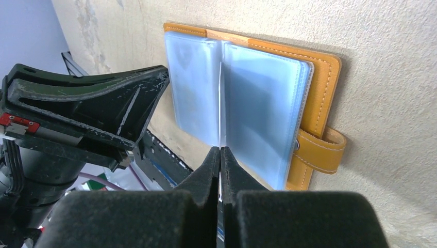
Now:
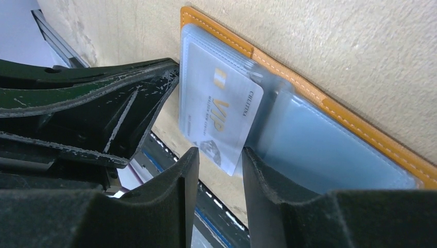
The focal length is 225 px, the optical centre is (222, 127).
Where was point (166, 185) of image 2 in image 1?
on the gripper
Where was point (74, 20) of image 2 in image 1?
[98, 54]
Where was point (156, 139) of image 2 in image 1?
[164, 147]
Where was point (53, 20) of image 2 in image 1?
[80, 57]
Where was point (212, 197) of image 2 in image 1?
hidden
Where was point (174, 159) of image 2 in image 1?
[180, 163]
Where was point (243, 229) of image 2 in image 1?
hidden
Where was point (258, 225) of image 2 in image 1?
on the gripper
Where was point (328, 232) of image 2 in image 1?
on the gripper
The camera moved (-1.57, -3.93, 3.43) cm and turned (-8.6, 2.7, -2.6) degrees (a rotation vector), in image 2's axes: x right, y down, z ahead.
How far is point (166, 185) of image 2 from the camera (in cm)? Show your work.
In image 1: it moves with the camera, so can't triangulate
Estimated depth ≈ 8.3 cm
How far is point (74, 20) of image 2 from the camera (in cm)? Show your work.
In image 1: (98, 54)
Lens distortion: small
Corrected for the turn = (98, 54) rotated by (8.6, -2.7, 2.6) degrees = (79, 5)
Disparity in y = 5 - 20 = -15 px
Pixels from centre = 5 - 127 = -122 px
Depth = (focal length · move down - pixels from centre · move ahead) / disparity = (225 · (-3.93) - (-122) · 3.43) / (-15) = (-884.25 - (-418.46)) / (-15) = -465.79 / (-15) = 31.1 cm
